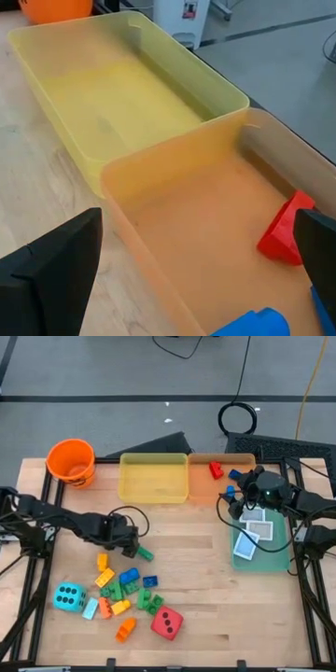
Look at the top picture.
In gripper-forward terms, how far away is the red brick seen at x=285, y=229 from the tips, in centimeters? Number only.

13.0

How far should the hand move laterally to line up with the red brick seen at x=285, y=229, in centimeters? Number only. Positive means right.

8.7

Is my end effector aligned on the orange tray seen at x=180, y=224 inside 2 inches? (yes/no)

no

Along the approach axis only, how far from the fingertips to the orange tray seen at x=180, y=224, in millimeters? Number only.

160

